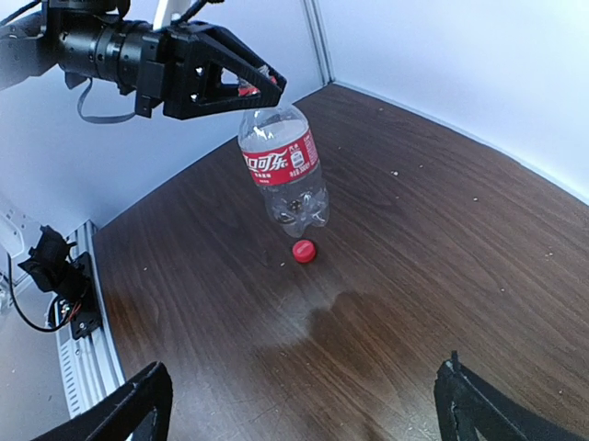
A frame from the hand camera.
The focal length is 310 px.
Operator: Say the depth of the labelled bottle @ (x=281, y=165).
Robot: 251 mm
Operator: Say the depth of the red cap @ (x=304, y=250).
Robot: 423 mm
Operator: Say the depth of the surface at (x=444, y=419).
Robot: 81 mm
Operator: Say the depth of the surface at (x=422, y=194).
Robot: 455 mm
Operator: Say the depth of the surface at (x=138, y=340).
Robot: 397 mm
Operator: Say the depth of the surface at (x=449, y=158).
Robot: 491 mm
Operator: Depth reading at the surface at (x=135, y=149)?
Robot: 624 mm
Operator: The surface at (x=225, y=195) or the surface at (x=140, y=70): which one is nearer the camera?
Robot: the surface at (x=140, y=70)
